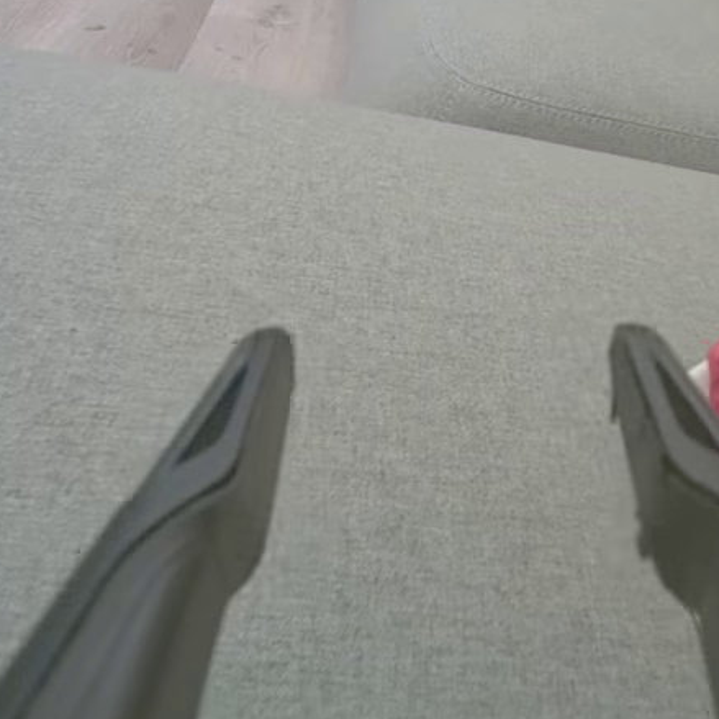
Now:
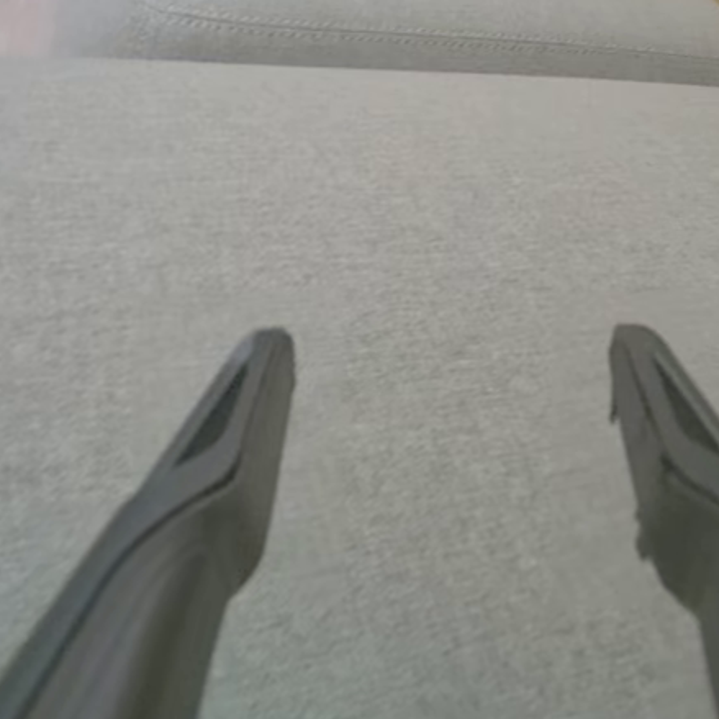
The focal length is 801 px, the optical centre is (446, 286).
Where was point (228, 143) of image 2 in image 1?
[562, 210]
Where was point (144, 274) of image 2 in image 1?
[522, 298]
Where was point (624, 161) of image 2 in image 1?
out of view
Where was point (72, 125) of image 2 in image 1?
[452, 177]
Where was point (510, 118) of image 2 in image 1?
out of view
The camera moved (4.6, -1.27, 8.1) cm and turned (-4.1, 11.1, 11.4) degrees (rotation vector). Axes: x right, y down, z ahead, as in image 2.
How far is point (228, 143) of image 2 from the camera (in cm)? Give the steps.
Same point in image 1: (562, 210)
Lens distortion: small
Without the rotation = (562, 210) rotated by (4.1, -11.1, -11.4) degrees = (384, 146)
Parallax in x = 384 − 228 = 156 px
Pixels from centre = 384 − 446 = -62 px
Depth = (focal length × move right − pixels from centre × move ahead) ÷ parallax = (801 × 4.6 − (-62) × 8.1) ÷ 156 = (3684.6 − (-502.2)) ÷ 156 = 4186.8 ÷ 156 = 26.8 cm
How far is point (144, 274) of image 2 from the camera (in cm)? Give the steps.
Same point in image 1: (522, 298)
Lens distortion: small
Without the rotation = (522, 298) rotated by (4.1, -11.1, -11.4) degrees = (362, 241)
Parallax in x = 362 − 144 = 218 px
Pixels from centre = 362 − 446 = -84 px
Depth = (focal length × move right − pixels from centre × move ahead) ÷ parallax = (801 × 4.6 − (-84) × 8.1) ÷ 218 = (3684.6 − (-680.4)) ÷ 218 = 4365 ÷ 218 = 20.0 cm
